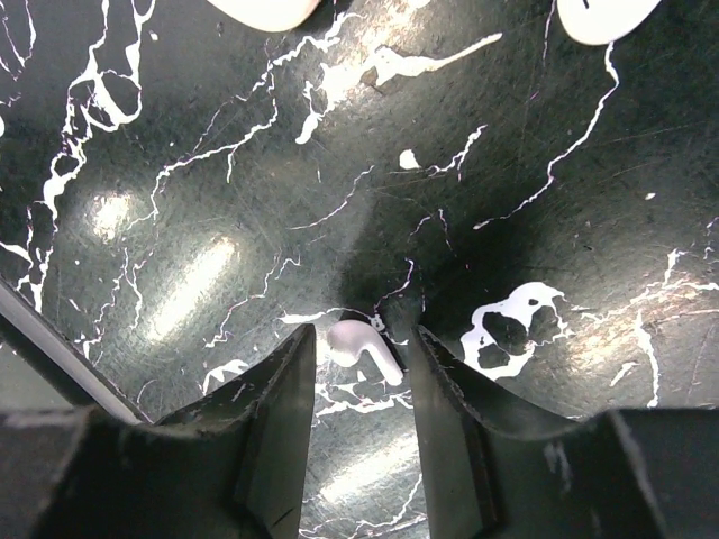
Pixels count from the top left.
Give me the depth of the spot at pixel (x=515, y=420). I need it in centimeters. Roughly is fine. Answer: approximately 7 centimeters
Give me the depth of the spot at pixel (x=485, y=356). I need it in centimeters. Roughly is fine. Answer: approximately 15 centimeters
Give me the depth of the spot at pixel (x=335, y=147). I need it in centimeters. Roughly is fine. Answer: approximately 13 centimeters
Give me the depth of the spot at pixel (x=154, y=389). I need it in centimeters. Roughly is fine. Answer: approximately 22 centimeters
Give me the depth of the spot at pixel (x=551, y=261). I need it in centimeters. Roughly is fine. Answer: approximately 13 centimeters
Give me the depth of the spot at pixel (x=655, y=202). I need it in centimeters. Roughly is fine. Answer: approximately 11 centimeters
